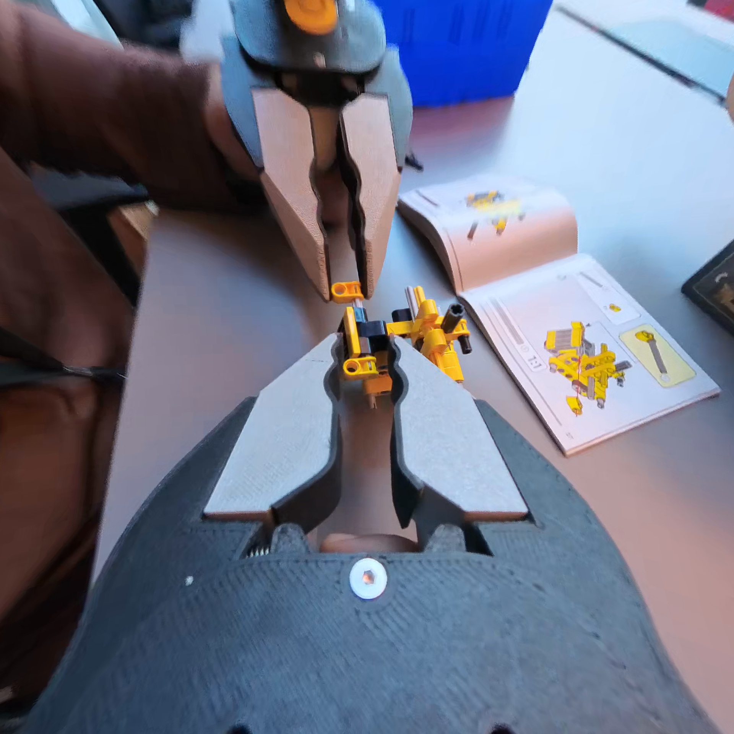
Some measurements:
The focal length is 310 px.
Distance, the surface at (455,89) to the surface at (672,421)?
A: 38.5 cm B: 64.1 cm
A: 38.5 cm
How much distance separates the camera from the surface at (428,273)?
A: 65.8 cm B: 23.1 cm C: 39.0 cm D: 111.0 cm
B: 23.1 cm
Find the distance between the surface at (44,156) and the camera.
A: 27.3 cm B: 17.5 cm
A: 27.3 cm
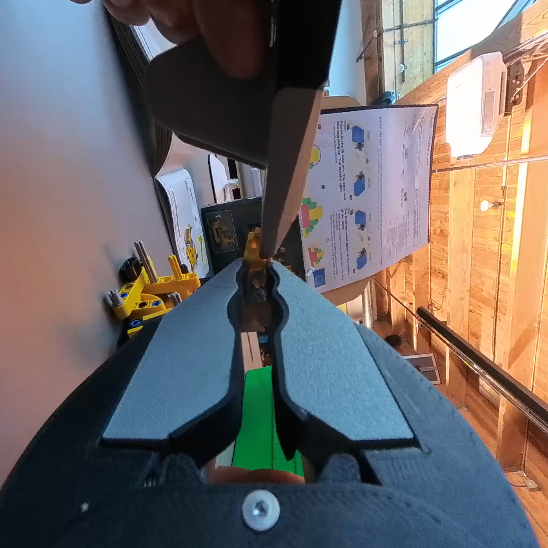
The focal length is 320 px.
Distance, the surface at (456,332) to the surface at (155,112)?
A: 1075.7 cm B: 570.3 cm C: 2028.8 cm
B: 570.3 cm
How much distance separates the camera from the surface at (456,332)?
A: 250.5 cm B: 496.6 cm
B: 496.6 cm
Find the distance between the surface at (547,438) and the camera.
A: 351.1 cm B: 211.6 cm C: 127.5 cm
A: 351.1 cm
